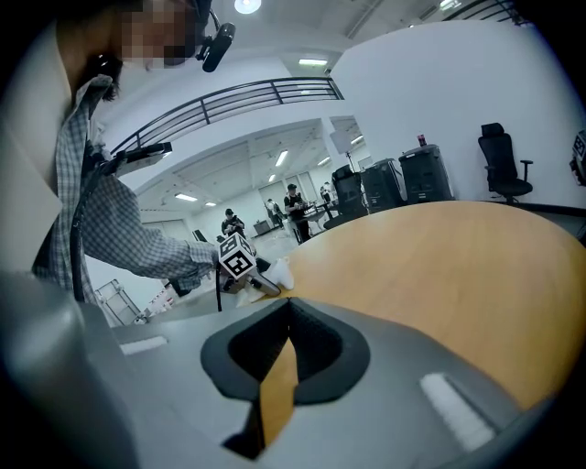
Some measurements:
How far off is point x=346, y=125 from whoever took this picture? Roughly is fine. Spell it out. Two hundred seventy-five centimetres
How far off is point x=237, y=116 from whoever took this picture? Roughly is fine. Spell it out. One hundred eighty-six centimetres
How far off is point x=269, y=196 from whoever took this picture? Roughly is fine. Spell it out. Four hundred fifty-five centimetres
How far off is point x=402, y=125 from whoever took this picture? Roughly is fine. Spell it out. One hundred forty-eight centimetres
